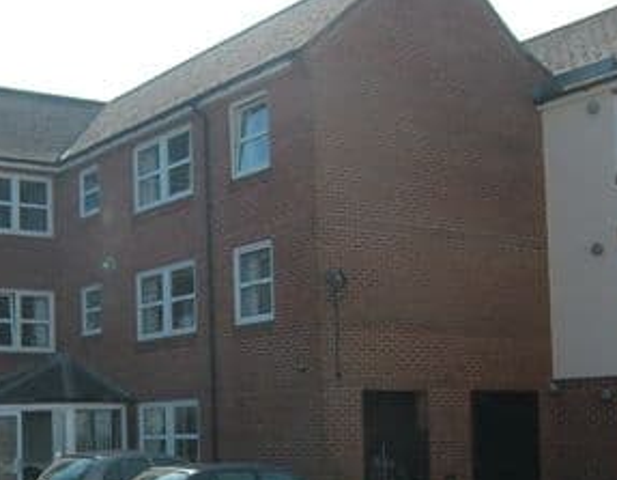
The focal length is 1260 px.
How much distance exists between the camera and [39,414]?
24.7 m

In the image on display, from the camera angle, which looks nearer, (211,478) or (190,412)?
(211,478)

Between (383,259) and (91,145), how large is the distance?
8453 mm

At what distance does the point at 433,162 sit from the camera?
874 inches

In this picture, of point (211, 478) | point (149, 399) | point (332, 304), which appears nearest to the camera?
point (211, 478)

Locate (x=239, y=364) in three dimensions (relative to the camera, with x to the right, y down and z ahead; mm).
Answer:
(-1183, 2149, 21586)

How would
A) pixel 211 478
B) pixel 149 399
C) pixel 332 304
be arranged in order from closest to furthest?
1. pixel 211 478
2. pixel 332 304
3. pixel 149 399

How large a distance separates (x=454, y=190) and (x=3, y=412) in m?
9.94

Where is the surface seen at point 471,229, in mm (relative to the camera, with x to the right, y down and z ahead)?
(2852, -179, 22449)

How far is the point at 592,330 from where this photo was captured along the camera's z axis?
74.3ft

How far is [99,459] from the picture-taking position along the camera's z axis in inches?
681

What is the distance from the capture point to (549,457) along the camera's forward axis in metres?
22.8

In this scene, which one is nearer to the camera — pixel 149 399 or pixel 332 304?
pixel 332 304

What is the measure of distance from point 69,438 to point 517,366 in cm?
864

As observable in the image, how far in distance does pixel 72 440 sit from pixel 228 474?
9.99 metres

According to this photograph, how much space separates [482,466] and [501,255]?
3754 millimetres

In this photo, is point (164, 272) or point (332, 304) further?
point (164, 272)

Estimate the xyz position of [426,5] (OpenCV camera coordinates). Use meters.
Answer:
(2.08, -4.15, 22.82)

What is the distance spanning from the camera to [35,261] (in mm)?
28097

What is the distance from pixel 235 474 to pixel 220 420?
687 centimetres

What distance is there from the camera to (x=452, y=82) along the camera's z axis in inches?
896

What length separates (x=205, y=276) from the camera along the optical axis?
2273 cm

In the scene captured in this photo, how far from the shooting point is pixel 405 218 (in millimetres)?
21550
